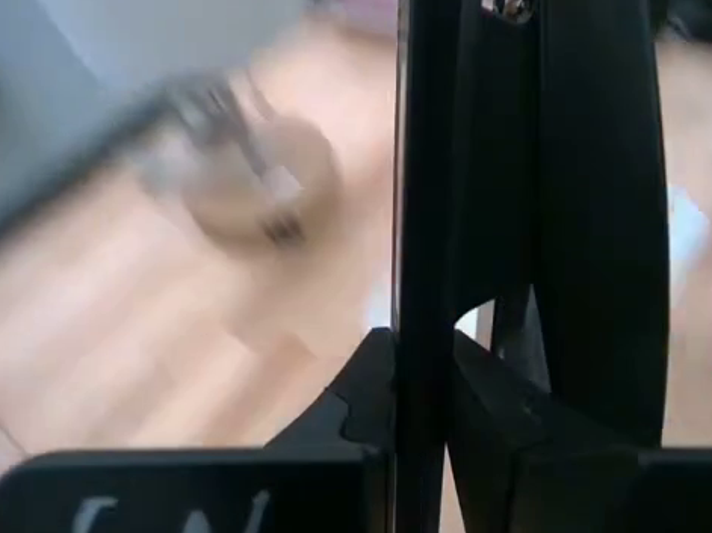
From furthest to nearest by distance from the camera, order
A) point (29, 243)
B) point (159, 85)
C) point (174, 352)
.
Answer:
point (29, 243) → point (174, 352) → point (159, 85)

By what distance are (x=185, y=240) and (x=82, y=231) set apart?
0.108 m

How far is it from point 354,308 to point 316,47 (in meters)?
0.379

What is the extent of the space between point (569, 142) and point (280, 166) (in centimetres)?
36.8

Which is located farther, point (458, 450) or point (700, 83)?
point (700, 83)

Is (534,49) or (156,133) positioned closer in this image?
(534,49)

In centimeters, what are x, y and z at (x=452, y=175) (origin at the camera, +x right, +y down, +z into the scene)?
(1.6, -1.5, 8.1)

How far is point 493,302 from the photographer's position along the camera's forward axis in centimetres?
11.2

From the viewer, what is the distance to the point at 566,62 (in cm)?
9.7

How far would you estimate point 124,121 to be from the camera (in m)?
0.548

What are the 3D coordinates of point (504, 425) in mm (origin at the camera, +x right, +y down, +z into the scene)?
(20, 21, 64)

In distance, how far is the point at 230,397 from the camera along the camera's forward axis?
1.182ft

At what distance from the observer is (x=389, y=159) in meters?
0.482

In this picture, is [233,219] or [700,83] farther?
[700,83]

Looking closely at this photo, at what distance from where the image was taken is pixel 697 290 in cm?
36.1

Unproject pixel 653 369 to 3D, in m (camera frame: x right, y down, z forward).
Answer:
(0.067, 0.023, 0.106)

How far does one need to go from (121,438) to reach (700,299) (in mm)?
438

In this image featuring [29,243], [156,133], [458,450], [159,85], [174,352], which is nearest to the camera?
[458,450]

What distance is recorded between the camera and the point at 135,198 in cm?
49.1

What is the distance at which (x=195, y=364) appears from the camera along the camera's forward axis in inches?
14.94

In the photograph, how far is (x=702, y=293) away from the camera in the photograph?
0.358 meters

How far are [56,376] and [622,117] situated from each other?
42.5 centimetres

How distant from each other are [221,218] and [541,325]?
352mm
